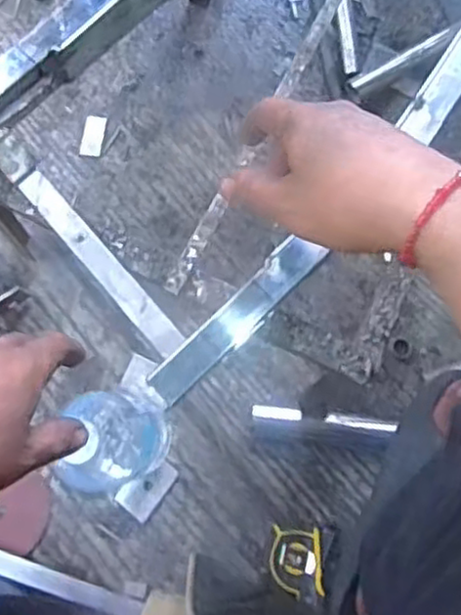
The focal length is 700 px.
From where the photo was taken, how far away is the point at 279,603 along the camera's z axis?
2.516ft

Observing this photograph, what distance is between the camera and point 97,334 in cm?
82.5

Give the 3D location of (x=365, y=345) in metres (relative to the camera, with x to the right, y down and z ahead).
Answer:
(0.099, 0.025, 0.527)

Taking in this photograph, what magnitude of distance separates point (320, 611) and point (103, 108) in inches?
23.60

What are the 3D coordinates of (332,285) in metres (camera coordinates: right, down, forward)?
(0.118, -0.029, 0.818)

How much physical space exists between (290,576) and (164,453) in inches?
6.89

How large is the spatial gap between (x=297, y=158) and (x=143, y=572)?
1.868 ft

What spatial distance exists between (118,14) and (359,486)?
21.29 inches

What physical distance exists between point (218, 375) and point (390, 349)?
0.638 feet

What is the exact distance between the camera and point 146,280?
536mm

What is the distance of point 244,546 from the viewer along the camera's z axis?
790mm

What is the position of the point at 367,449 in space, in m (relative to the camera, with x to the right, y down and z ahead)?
(0.145, 0.141, 0.777)

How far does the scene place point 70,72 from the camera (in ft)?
1.74

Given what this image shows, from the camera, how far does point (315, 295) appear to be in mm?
821

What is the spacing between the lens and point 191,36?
87.1 centimetres

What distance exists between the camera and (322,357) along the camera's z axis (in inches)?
20.68

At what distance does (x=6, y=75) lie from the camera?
1.639ft
